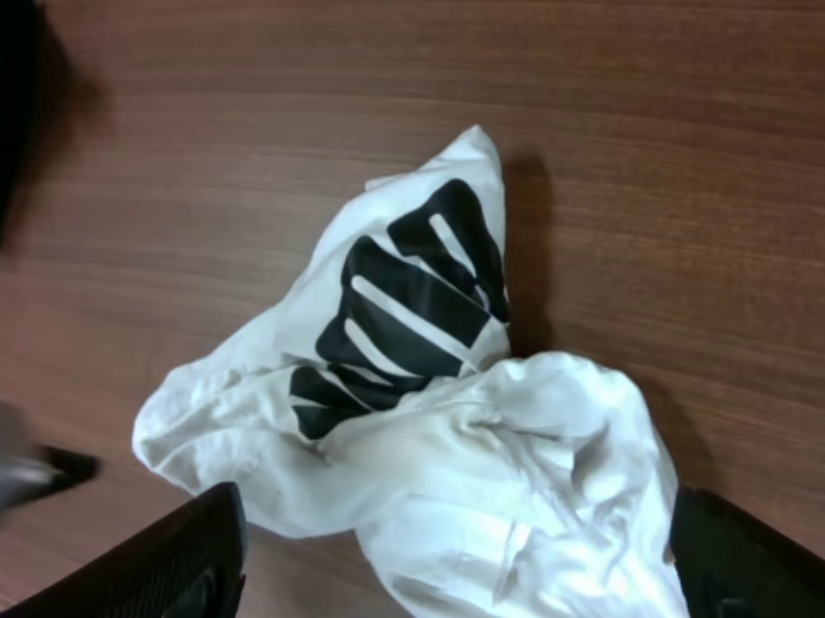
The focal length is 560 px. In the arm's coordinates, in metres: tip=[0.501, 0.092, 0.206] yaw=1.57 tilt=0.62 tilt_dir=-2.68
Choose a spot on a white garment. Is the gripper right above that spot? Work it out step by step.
White garment: pixel (494, 471)
Going straight down, the gripper lands at: (588, 422)
Offset right in the image ~ -0.044 m
Offset up in the image ~ -0.024 m
Image right, in the arm's axes = (cos(yaw), sin(yaw)) = (cos(1.57), sin(1.57)) = (0.001, 1.000)
Image up, in the arm's axes = (-sin(yaw), cos(yaw)) = (-1.000, 0.001)
Move = offset right * image right + offset up * image up = -0.044 * (0.001, 1.000) + (-0.024) * (-1.000, 0.001) = (0.024, -0.044) m
Target = tip + move = (0.501, 0.092) + (0.024, -0.044) = (0.525, 0.048) m
Length of the move = sqrt(0.024**2 + (-0.044)**2) = 0.050 m
Lined up (within 0.02 m)? 0.050 >= 0.02, so no
